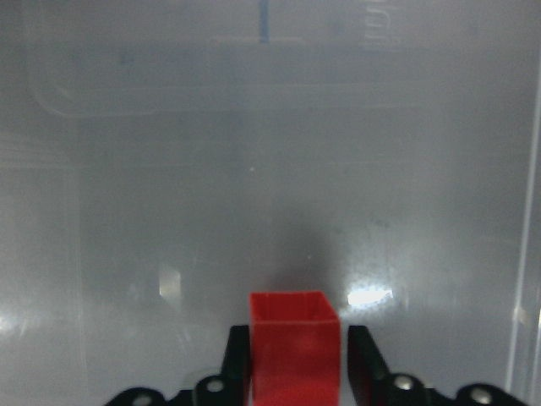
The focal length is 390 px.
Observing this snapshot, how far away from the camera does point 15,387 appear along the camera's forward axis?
0.16 meters

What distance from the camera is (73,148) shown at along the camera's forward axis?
0.15 meters

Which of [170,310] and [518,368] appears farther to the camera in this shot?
[518,368]

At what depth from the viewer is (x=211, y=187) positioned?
6.30 inches

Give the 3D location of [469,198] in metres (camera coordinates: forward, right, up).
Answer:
(0.172, 0.086, 0.002)

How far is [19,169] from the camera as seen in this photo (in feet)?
0.50

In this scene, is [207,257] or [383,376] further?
[207,257]

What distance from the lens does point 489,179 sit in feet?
0.56

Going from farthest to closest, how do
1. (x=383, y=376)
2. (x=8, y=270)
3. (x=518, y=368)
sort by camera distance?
(x=518, y=368) > (x=8, y=270) > (x=383, y=376)

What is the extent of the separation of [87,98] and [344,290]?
0.13 meters

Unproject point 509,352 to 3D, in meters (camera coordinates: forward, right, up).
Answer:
(0.183, 0.111, -0.070)

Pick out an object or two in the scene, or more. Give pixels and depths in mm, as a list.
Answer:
- block [295,343]: 136 mm

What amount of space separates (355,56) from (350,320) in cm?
11.3

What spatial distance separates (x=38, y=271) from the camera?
15.7 centimetres

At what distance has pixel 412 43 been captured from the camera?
0.527 feet

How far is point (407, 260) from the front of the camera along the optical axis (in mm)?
172

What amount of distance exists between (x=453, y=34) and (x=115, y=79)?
13.8cm

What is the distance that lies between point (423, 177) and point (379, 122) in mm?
31
